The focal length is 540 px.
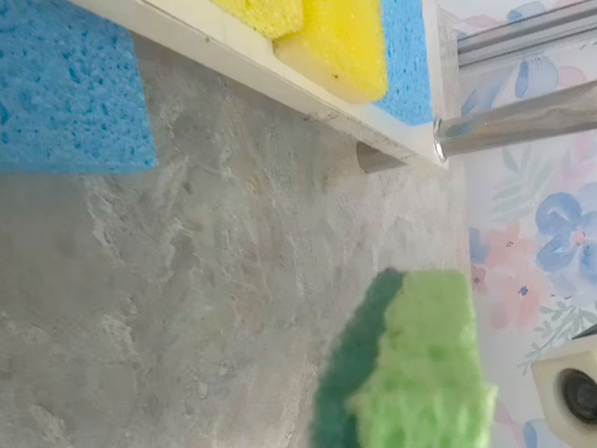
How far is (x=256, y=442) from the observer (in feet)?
0.930

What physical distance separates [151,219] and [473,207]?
0.632 m

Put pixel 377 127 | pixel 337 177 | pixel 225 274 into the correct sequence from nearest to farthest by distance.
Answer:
pixel 225 274 → pixel 377 127 → pixel 337 177

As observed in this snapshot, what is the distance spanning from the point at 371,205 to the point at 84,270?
27.2 centimetres

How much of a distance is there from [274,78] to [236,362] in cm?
13.2

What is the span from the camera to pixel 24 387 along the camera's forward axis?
0.636 ft

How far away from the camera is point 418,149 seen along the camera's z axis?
0.366m

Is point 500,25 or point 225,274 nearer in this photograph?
point 225,274

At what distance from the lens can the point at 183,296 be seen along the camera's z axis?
261mm

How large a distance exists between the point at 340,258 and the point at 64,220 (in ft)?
0.695

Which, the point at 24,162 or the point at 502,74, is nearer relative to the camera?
the point at 24,162

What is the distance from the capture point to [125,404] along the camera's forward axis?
0.736 feet

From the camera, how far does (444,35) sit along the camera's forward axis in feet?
2.394

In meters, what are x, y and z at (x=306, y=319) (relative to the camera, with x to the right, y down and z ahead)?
(0.007, 0.058, 0.344)

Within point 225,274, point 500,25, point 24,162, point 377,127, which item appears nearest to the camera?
point 24,162

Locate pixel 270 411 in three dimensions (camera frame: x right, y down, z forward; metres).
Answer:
(-0.015, 0.099, 0.299)

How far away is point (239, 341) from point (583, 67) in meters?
0.680

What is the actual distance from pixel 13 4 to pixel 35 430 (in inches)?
5.10

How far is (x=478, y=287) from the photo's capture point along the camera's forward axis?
0.766 meters

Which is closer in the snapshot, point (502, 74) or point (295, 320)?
point (295, 320)

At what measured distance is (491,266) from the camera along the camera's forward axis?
2.501ft

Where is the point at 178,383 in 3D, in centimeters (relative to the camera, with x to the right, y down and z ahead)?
(-5.2, 6.9, 24.9)

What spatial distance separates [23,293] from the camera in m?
0.201
